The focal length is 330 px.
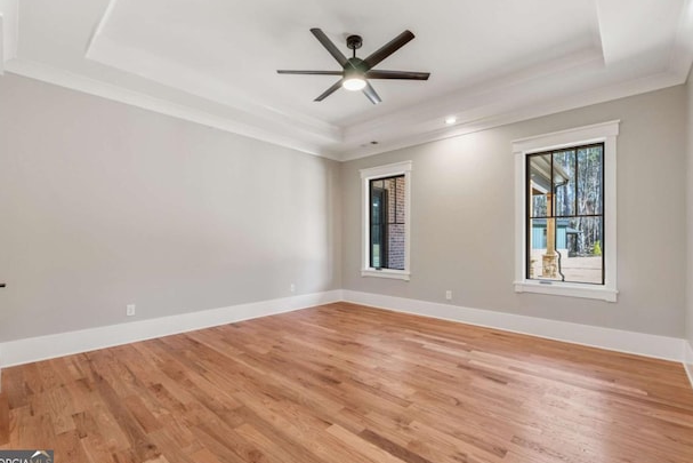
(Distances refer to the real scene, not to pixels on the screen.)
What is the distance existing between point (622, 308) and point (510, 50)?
9.43 feet

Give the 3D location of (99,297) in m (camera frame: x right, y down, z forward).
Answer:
(-2.61, 0.70, 3.52)

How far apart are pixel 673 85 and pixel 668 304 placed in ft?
6.99

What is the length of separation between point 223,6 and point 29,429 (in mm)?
3202

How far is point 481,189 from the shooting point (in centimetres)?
452

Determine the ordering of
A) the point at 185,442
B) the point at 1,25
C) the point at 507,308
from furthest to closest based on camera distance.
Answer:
1. the point at 507,308
2. the point at 1,25
3. the point at 185,442

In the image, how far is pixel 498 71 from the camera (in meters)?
3.67

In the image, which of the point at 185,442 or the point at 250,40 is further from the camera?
the point at 250,40

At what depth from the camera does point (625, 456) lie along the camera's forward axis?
180 cm

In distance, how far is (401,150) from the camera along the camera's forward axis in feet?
17.9

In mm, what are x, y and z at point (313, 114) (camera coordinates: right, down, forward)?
(-497, -1749, 4973)

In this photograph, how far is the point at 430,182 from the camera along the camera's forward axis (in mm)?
5054

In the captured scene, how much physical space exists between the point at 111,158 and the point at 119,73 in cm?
88

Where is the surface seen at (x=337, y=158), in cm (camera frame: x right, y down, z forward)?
(-17, -139, 628)

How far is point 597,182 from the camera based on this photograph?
377 centimetres

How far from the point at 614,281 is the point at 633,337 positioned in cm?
57

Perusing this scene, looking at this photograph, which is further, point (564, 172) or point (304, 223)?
point (304, 223)

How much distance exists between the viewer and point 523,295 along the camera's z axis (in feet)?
13.6

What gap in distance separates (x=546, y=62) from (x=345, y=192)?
3.69m

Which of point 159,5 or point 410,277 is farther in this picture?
point 410,277

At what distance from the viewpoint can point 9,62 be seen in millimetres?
3010

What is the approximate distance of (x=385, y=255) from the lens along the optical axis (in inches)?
236

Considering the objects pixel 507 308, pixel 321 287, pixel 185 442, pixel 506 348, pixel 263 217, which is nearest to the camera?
pixel 185 442
